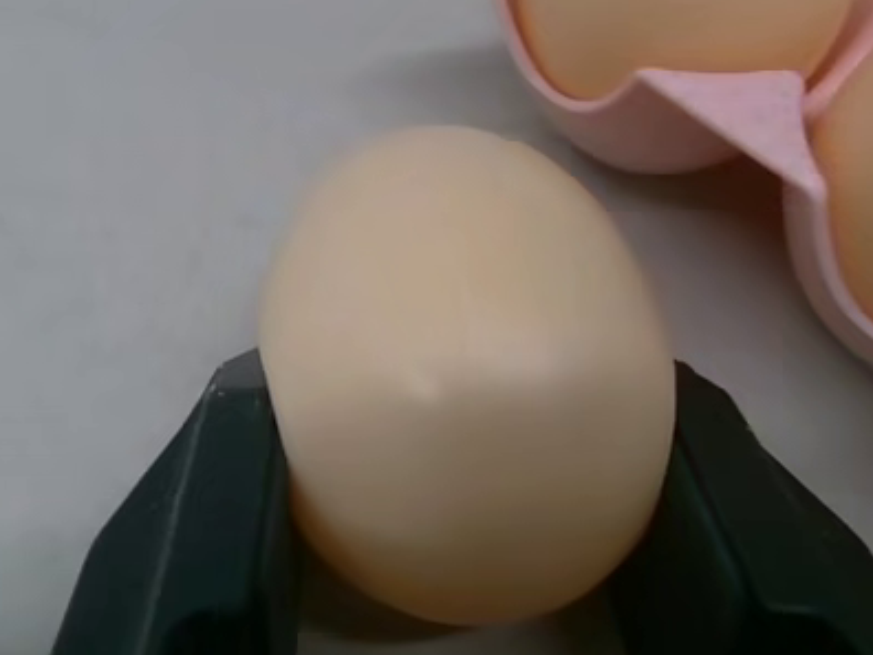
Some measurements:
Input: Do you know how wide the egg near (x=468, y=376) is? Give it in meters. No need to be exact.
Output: Just about 0.03 m.
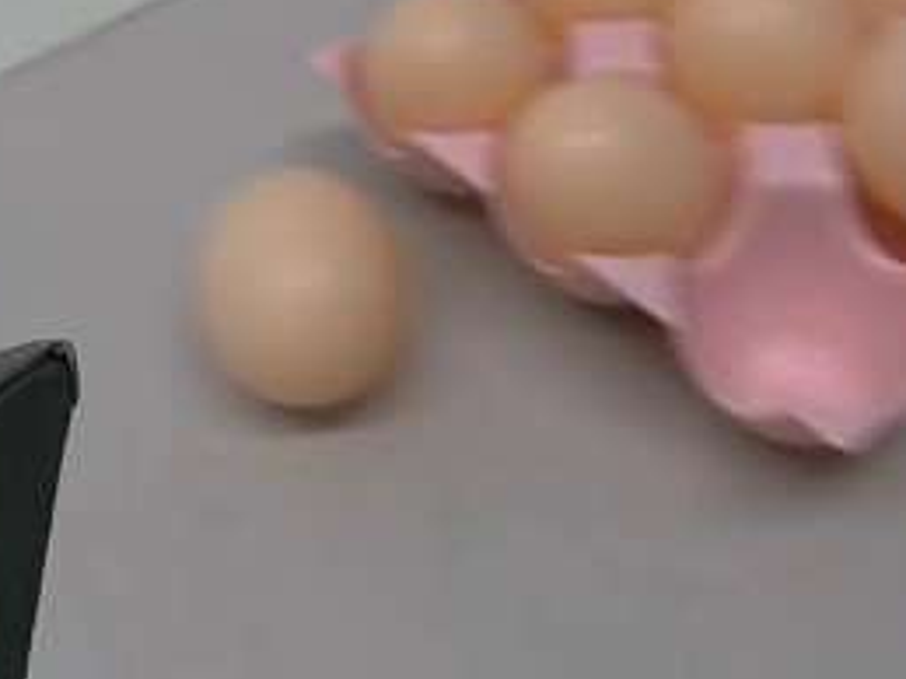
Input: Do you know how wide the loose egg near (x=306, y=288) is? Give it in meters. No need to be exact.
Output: Just about 0.04 m.
